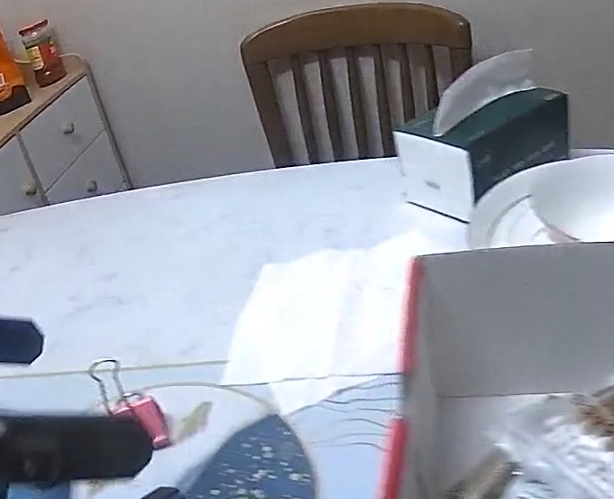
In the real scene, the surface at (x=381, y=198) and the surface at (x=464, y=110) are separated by 0.124 m, point to point.
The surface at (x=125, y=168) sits 1.542 m from the camera.
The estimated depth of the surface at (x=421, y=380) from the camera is 0.335 m.
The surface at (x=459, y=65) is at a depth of 1.147 m.
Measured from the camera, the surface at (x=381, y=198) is 0.640 m away.
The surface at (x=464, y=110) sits 0.562 m from the camera.
